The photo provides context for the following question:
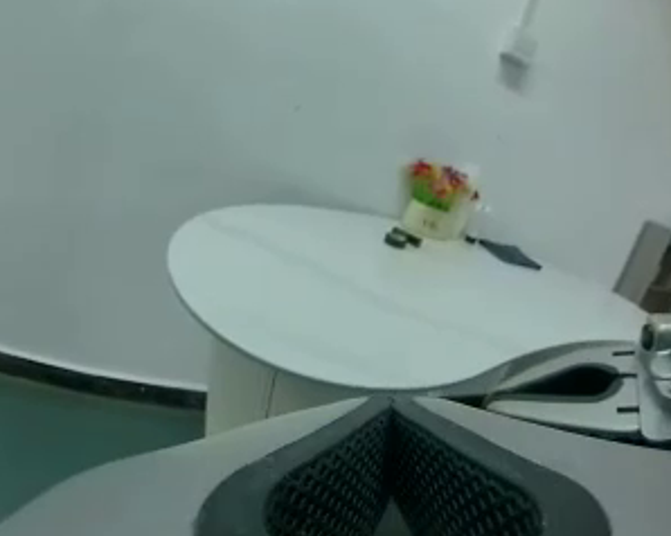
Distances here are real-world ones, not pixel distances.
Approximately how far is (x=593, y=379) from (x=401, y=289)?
1.114ft

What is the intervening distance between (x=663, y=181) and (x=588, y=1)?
0.882 m

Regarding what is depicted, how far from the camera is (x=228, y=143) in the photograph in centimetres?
75.0

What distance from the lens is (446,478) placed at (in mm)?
76

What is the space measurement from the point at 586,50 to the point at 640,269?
3.187ft

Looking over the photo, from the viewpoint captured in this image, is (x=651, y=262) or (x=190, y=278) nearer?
(x=190, y=278)

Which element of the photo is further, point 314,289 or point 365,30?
point 365,30

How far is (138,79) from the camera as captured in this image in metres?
0.651

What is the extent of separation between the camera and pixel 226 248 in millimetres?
484

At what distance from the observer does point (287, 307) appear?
1.300ft

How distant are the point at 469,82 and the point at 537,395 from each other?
0.842 metres

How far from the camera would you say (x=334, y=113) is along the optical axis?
760mm

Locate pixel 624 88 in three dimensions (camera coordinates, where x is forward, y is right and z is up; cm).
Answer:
(84.4, 100.9, 61.9)

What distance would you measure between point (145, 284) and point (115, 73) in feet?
1.722

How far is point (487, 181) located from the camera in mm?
906

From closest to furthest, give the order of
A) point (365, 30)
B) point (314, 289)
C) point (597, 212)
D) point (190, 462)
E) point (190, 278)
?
point (190, 462) → point (190, 278) → point (314, 289) → point (365, 30) → point (597, 212)

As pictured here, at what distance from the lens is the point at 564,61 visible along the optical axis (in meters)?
0.778

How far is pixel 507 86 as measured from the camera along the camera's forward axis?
31.13 inches

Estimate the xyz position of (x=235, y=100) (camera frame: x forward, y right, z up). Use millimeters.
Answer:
(710, -235, 374)

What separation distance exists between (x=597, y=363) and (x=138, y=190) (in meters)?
0.900

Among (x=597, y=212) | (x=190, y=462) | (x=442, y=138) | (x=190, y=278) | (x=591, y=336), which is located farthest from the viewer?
(x=597, y=212)

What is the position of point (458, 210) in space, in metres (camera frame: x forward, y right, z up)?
(0.843, 0.320, 0.149)

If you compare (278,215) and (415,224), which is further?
(415,224)
